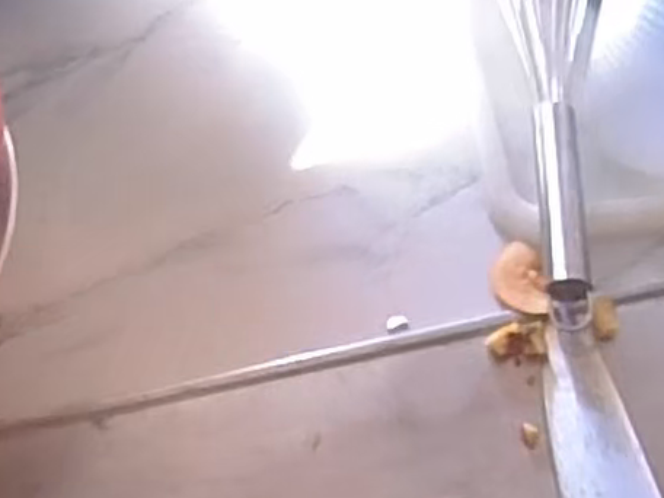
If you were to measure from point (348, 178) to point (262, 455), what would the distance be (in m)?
0.20

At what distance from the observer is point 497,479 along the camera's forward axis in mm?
507

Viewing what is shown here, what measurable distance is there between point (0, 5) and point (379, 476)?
0.46m

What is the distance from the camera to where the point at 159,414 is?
1.705 feet

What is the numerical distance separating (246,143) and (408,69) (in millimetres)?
128

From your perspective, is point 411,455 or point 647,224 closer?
point 411,455

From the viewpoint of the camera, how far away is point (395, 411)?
1.731 feet

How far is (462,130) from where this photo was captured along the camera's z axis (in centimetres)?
64.1

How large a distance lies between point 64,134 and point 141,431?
0.761 ft

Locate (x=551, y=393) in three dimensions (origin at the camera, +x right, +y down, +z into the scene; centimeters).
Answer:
(12.0, 8.0, 54.2)

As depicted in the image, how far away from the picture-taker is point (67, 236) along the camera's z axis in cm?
59.8

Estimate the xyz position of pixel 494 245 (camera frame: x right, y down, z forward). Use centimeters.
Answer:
(9.7, -0.2, 58.8)

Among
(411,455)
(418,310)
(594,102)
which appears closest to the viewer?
(411,455)

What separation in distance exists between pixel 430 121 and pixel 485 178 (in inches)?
2.36

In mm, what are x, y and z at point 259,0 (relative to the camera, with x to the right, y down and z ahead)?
(-54, -187, 715)

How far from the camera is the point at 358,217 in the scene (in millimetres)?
610

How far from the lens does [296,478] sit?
0.50 meters

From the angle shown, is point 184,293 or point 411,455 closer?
point 411,455

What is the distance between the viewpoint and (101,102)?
659 millimetres

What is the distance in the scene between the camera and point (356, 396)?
53.0 cm

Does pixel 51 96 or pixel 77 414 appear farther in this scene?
pixel 51 96

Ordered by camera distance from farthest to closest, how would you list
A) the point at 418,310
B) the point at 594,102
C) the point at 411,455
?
the point at 594,102 > the point at 418,310 > the point at 411,455

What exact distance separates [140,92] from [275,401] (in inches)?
10.33
